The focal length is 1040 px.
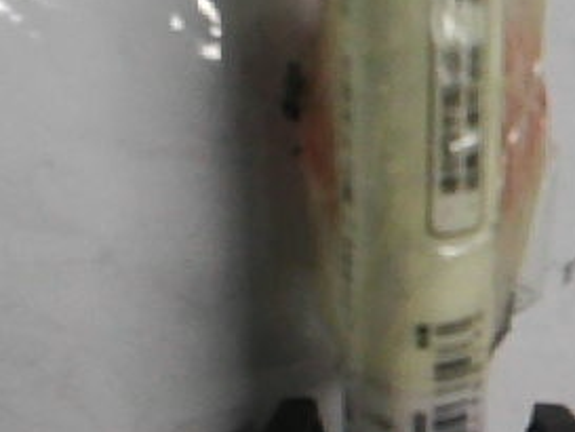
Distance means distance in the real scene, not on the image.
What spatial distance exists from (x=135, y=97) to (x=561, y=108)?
0.170ft

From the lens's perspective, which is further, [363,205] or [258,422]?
[258,422]

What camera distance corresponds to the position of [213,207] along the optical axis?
115mm

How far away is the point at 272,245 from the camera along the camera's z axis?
0.387 ft

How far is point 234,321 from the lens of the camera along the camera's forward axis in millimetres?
120

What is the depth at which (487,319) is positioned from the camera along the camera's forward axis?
0.099 meters

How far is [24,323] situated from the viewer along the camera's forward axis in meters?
0.113

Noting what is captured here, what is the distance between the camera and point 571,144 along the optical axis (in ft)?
0.419

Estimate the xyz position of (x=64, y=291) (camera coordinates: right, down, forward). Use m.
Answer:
(-0.023, 0.008, 0.114)

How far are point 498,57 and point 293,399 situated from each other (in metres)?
0.044

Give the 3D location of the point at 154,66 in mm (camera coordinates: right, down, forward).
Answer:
(-13, -15, 109)

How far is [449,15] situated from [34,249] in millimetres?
51

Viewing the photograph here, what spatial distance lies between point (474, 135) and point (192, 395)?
4.9cm

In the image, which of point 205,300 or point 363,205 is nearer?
point 363,205

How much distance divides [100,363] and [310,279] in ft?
0.080

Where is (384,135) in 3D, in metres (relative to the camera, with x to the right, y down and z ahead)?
(0.008, -0.007, 0.091)

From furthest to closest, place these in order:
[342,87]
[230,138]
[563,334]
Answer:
[563,334]
[230,138]
[342,87]

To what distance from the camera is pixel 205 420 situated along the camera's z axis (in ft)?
0.401

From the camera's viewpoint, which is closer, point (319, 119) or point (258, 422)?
point (319, 119)

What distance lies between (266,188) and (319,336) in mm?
19

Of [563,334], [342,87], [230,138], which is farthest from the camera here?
[563,334]

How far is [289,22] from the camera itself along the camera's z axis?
11.1 centimetres

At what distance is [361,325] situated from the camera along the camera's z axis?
98 millimetres
